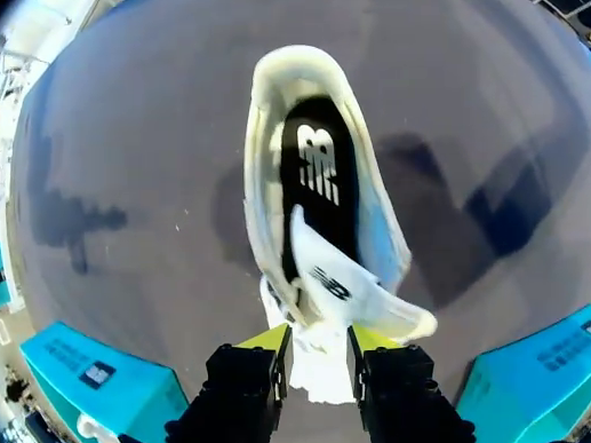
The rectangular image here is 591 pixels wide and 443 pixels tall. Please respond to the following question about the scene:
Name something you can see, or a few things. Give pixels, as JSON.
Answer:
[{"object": "white shoe tongue", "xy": [333, 284]}]

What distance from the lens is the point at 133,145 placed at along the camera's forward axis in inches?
9.06

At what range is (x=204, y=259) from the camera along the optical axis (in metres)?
0.232

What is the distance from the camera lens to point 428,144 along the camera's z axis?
0.199 m

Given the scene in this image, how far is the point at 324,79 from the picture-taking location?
10.3 cm

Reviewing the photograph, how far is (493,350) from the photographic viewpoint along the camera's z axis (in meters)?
0.209

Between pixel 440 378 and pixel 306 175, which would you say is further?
pixel 440 378

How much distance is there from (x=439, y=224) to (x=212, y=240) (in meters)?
0.224

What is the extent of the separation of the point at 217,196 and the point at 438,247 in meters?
0.221

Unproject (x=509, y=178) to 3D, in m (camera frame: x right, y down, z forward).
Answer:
(0.237, -0.053, 0.190)

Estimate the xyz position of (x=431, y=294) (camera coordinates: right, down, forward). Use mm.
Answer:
(139, 75, 212)

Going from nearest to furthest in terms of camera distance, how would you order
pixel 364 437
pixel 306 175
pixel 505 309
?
1. pixel 306 175
2. pixel 505 309
3. pixel 364 437

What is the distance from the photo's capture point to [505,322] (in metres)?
0.205

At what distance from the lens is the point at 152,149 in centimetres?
22.8

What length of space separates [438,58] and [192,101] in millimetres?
269

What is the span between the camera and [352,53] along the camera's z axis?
0.646 ft

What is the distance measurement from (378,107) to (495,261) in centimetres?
21.2

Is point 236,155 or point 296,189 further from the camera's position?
point 236,155
